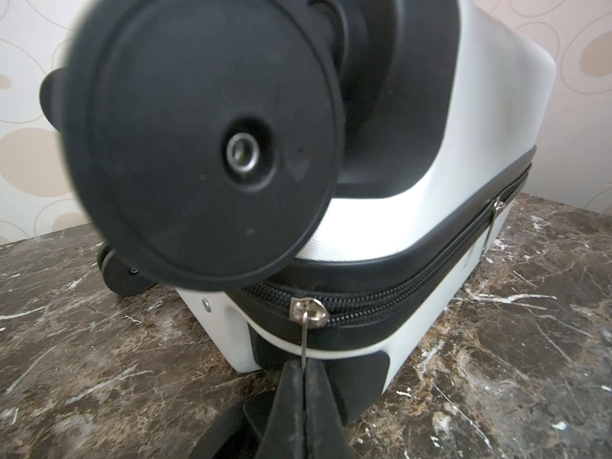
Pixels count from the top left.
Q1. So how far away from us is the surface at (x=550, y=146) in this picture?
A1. It's 49.1 centimetres away.

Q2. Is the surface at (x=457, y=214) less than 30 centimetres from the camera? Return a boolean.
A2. True

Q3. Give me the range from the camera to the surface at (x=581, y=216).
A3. About 40.4 centimetres.

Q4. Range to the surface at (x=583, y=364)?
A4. Maybe 20.9 centimetres.

